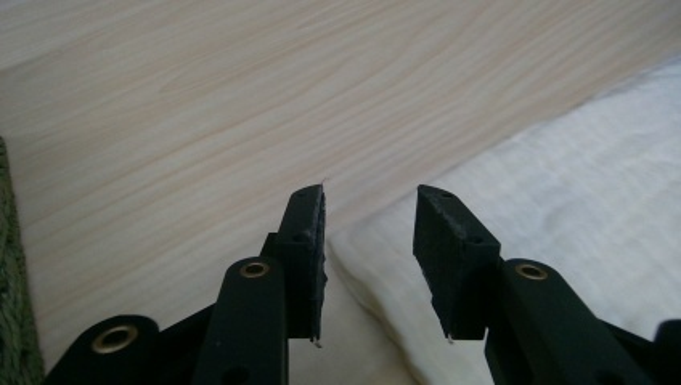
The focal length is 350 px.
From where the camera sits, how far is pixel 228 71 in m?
0.220

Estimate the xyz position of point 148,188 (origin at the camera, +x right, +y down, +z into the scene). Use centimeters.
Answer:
(-9.8, -0.2, 17.7)

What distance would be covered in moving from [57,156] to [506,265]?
22.8 cm

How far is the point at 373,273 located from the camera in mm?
149

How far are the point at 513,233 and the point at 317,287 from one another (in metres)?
0.113

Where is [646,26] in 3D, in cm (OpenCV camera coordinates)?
(20.0, -10.9, 22.7)

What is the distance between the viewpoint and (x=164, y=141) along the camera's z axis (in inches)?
7.56

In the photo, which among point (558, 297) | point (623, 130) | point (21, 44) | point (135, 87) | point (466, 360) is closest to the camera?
point (558, 297)

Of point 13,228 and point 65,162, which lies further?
point 65,162

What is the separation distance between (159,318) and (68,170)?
10.4 centimetres

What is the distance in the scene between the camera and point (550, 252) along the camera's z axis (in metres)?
0.151

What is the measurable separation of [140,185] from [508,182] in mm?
185

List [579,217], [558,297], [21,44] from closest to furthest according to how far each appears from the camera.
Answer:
[558,297], [579,217], [21,44]

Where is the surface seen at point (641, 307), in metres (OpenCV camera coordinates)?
(0.120, 0.046, 0.138)

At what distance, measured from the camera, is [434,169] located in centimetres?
17.6

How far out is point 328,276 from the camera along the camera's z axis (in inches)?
5.88

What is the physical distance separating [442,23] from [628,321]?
0.656 feet

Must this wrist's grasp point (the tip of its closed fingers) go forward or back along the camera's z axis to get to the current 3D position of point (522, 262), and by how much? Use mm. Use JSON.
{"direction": "back", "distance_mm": 42}

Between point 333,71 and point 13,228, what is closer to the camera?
point 13,228

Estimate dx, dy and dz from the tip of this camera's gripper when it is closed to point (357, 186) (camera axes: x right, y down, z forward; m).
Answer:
(-0.001, -0.010, 0.058)

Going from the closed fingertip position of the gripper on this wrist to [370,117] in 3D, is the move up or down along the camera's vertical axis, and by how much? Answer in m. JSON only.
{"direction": "up", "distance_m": 0.049}

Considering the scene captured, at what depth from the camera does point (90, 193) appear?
0.581 ft

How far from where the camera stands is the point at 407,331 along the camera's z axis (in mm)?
137

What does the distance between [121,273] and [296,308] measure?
0.384ft

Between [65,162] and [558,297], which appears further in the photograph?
[65,162]

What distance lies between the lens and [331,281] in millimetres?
148

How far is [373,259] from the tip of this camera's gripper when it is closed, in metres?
0.045
